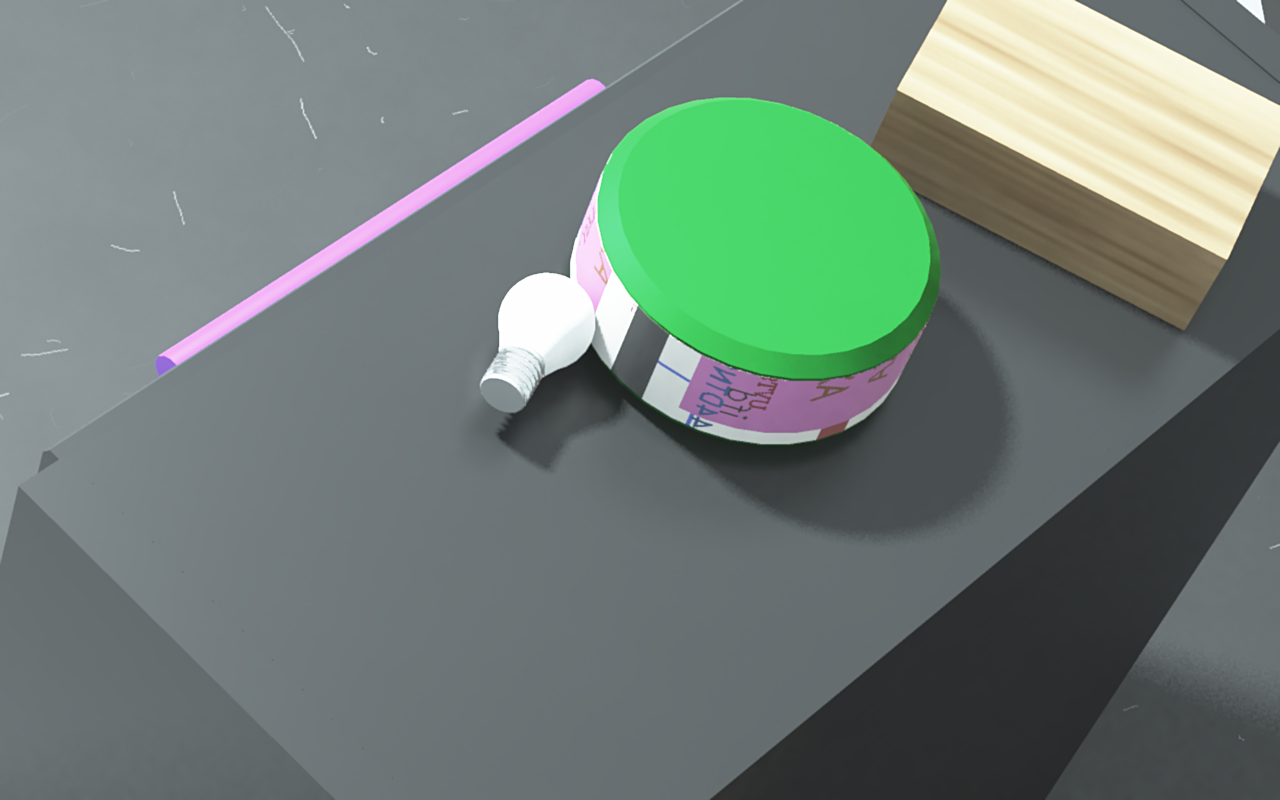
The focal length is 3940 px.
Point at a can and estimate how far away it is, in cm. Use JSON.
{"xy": [755, 271], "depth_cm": 92.2}
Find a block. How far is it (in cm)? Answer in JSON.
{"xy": [1083, 145], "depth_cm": 98.3}
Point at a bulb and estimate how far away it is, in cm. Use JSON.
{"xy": [537, 337], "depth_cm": 91.5}
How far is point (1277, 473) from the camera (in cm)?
142.5
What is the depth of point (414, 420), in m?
0.915
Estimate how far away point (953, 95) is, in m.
0.982
